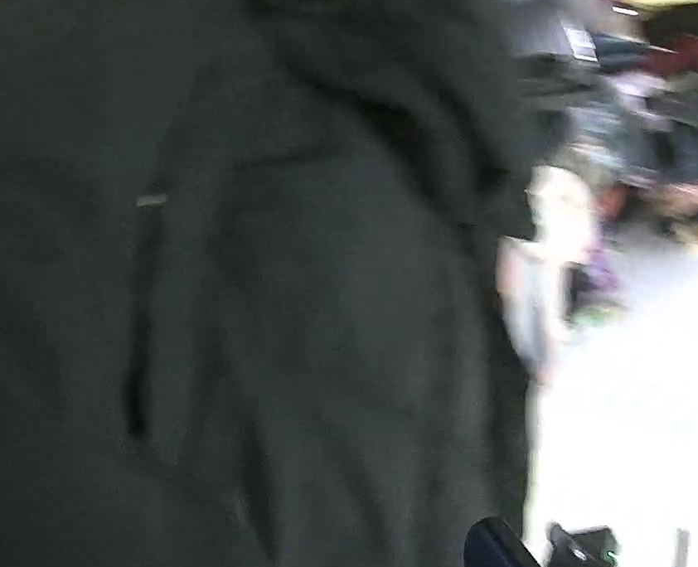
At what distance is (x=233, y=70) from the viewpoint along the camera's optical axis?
0.695ft

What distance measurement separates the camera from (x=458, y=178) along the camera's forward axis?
1.171 ft

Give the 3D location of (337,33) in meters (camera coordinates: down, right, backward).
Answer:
(-0.142, -0.001, -0.263)

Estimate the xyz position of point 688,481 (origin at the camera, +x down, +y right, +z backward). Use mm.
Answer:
(718, 1462, -1667)

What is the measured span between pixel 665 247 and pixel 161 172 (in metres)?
2.627

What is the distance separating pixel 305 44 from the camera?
10.18 inches

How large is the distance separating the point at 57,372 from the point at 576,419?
229.2 cm

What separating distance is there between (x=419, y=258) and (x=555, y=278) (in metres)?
1.184

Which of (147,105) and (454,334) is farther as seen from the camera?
(454,334)

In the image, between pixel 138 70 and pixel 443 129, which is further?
pixel 443 129

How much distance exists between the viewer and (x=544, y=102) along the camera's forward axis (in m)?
1.976

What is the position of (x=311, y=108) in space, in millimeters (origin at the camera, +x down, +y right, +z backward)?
(-95, -17, -263)

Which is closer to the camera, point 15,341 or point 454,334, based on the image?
point 15,341

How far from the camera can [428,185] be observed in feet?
1.181

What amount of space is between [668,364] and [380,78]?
223.9 cm

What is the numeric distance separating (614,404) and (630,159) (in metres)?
1.093

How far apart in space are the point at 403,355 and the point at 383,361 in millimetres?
24

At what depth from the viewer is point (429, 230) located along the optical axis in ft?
1.181

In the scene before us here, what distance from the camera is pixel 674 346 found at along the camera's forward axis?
77.81 inches

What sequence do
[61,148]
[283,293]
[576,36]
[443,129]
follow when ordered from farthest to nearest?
1. [576,36]
2. [443,129]
3. [283,293]
4. [61,148]

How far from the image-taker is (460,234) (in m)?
0.418

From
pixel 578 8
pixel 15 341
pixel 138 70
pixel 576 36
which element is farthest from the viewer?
pixel 578 8

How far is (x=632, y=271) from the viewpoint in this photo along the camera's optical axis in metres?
2.231
